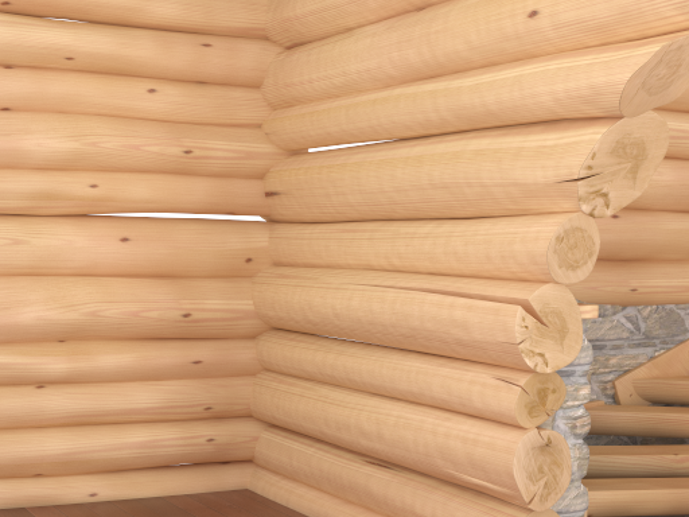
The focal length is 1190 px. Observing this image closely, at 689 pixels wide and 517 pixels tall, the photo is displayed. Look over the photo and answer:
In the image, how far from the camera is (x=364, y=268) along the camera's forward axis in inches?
302

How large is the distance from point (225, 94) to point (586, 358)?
3.52m

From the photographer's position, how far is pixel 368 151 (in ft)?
24.8

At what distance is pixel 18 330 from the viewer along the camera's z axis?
782 cm

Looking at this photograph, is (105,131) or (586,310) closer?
(586,310)

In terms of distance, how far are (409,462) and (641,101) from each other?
2537 millimetres

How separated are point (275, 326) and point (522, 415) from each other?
292cm

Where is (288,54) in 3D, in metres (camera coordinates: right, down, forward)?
(-0.39, -1.42, 8.38)

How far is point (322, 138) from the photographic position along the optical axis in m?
8.06

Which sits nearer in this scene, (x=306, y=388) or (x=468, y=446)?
(x=468, y=446)

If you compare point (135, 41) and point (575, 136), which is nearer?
point (575, 136)

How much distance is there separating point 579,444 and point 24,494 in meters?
3.78

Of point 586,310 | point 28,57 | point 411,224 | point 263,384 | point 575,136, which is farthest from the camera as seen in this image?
point 263,384

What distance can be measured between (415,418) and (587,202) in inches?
67.5

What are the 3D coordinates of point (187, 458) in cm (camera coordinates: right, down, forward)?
(-112, 143, 847)

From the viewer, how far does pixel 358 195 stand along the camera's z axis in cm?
754

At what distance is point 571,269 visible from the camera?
19.8 feet

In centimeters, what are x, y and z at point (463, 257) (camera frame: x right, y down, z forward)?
(65, 0, 662)

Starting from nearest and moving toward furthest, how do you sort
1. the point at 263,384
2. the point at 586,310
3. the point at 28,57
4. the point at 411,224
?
the point at 586,310
the point at 411,224
the point at 28,57
the point at 263,384

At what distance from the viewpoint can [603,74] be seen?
18.1 feet

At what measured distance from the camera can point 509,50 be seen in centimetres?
622

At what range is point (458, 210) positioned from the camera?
6.78m

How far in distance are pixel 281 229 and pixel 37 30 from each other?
7.21 feet
